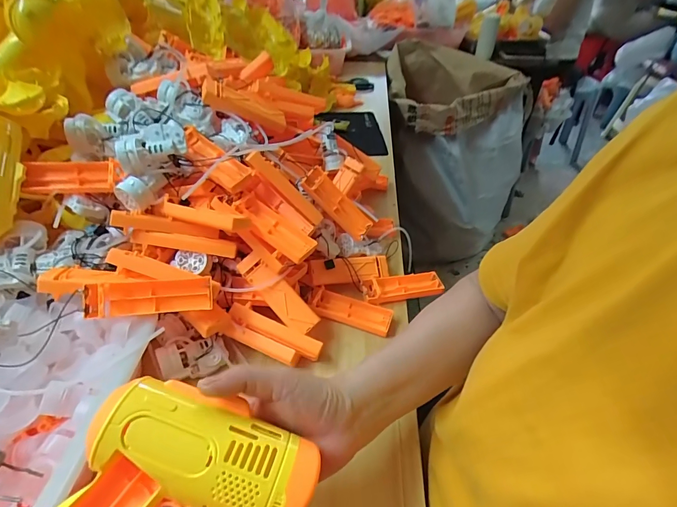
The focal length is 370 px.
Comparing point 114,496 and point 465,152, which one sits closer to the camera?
point 114,496

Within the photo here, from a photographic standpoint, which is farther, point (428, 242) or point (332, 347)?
point (428, 242)

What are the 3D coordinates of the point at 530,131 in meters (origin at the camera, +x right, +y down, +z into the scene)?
(0.778, -0.497, 1.519)

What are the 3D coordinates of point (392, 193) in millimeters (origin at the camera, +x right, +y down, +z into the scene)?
(100, -111, 692)

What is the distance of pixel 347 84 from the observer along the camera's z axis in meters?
1.060

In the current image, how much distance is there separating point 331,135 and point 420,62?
0.929 metres

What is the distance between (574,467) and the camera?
190 millimetres

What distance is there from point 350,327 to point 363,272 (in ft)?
0.248

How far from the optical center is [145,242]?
1.316 feet

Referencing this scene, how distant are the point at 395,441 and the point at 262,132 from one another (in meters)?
0.396

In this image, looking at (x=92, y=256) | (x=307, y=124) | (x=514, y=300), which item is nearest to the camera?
(x=514, y=300)

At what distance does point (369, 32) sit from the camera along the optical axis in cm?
134.7

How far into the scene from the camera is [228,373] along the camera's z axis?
9.38 inches

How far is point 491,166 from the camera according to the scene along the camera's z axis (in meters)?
1.327

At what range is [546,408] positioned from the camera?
212 mm

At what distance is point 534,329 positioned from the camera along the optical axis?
24.2cm

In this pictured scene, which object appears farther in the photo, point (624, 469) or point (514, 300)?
point (514, 300)

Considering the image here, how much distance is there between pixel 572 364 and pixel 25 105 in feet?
1.659

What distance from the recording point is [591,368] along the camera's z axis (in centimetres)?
19.8

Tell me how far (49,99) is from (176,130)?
187mm

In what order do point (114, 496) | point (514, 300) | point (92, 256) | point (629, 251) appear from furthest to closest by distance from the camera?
point (92, 256), point (514, 300), point (114, 496), point (629, 251)

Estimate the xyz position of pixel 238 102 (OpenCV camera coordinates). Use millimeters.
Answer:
(-127, -192, 475)

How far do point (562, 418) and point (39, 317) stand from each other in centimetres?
44.1
